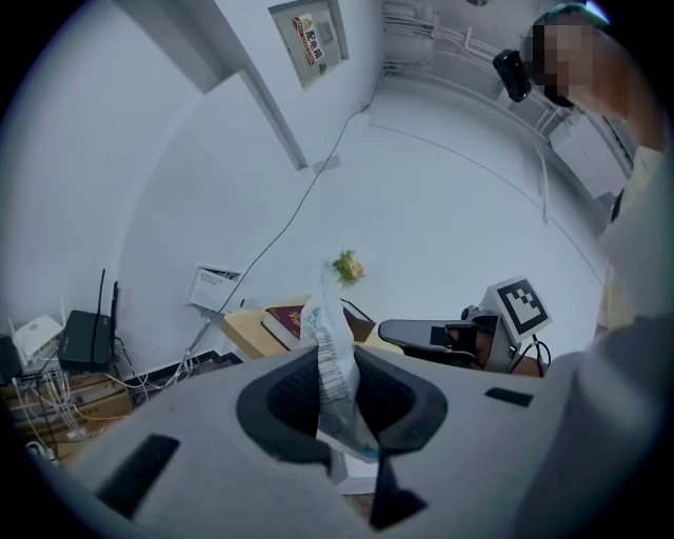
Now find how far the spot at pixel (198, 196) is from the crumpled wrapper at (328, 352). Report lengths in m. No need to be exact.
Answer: My estimate is 0.73 m.
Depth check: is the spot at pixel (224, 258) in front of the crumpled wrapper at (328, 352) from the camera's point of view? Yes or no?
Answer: no
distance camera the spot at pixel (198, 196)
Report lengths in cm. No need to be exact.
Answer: 47 cm or so.
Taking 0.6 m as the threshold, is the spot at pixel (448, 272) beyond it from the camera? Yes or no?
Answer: yes
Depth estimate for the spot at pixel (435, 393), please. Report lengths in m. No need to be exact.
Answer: I'd estimate 0.05 m.
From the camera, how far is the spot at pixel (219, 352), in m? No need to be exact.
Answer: 0.87 m.
